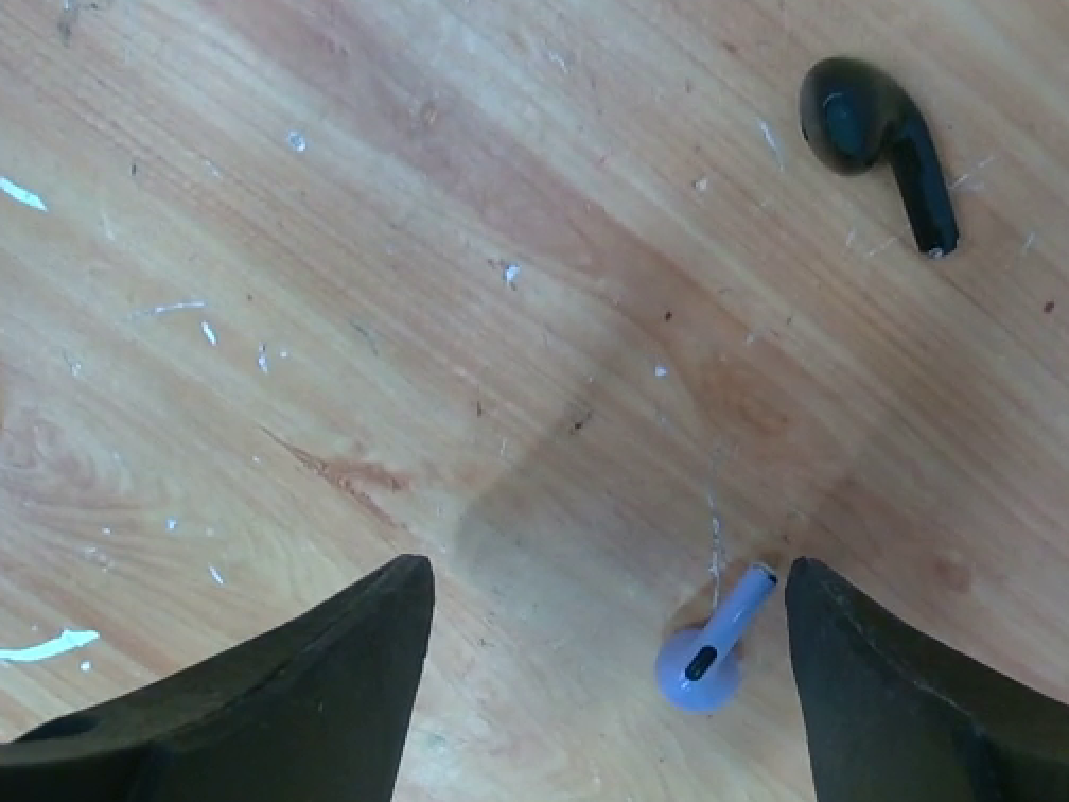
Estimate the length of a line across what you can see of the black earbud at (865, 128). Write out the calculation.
True span ≈ 3.0 cm
Edges: (810, 73), (955, 218)
Apparent span = √((955 - 810)² + (218 - 73)²) = 205 px
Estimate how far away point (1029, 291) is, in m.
0.125
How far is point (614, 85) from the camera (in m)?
0.121
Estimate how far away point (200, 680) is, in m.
0.091
